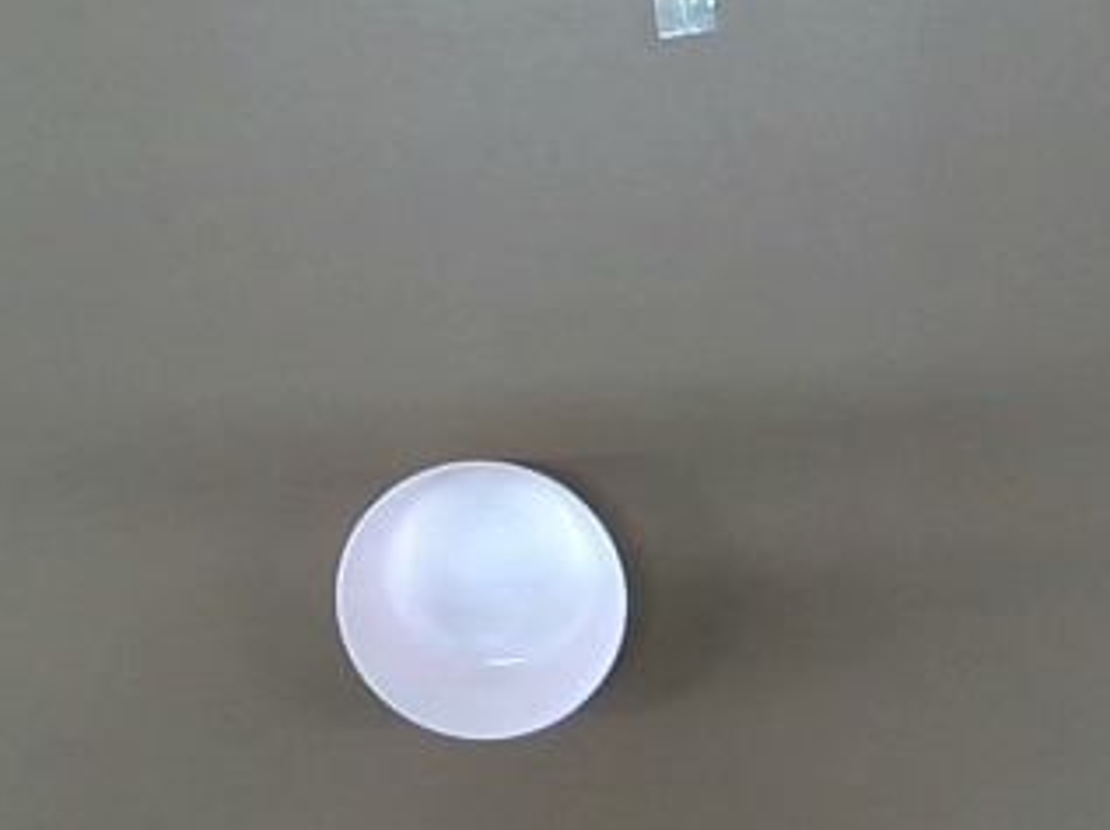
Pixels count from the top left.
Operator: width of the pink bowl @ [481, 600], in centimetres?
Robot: My estimate is 12.4 centimetres.
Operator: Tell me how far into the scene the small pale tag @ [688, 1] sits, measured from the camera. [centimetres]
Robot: It's roughly 55.2 centimetres from the lens.
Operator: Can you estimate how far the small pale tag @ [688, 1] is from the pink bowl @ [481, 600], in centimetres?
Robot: About 27.0 centimetres apart.
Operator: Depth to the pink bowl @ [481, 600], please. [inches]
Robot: I'd say 23.7 inches.
